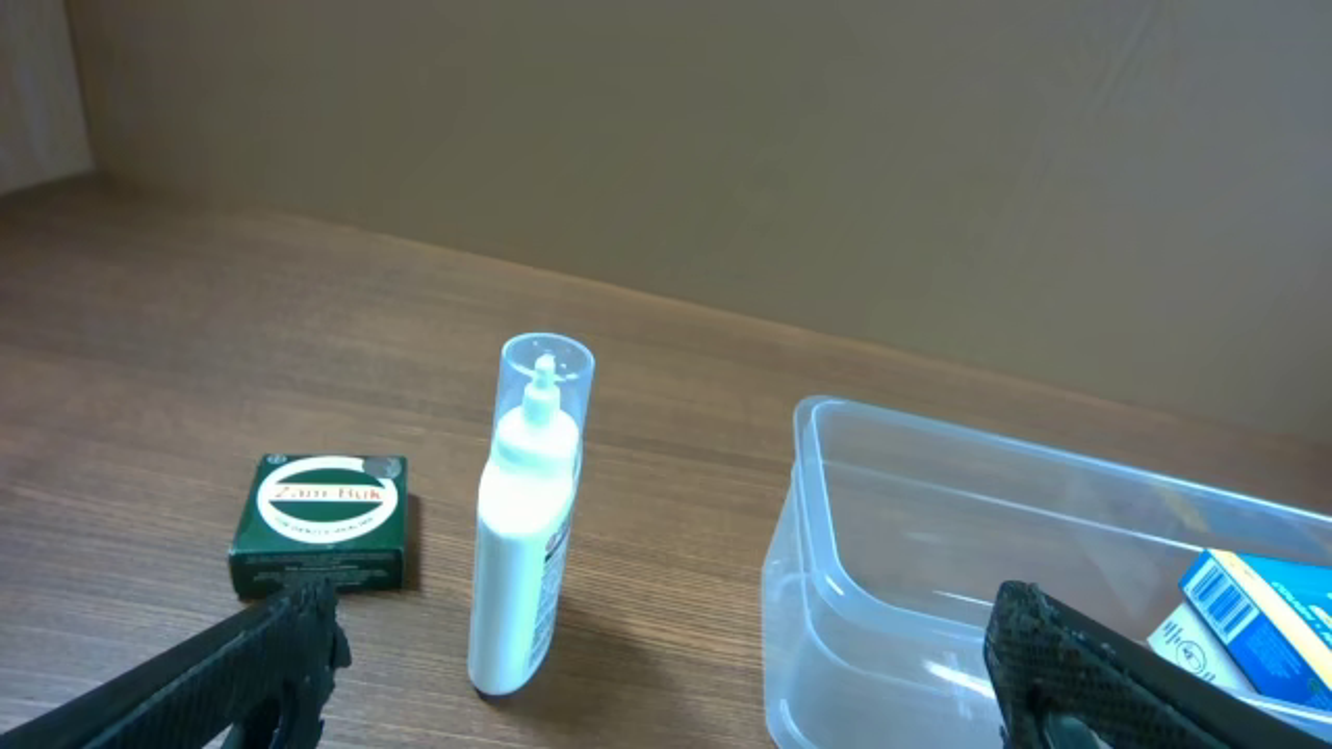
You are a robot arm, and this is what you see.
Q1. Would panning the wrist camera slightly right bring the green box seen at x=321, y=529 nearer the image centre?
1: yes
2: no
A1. 2

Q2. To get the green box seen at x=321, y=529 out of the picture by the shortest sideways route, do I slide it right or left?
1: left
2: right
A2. 1

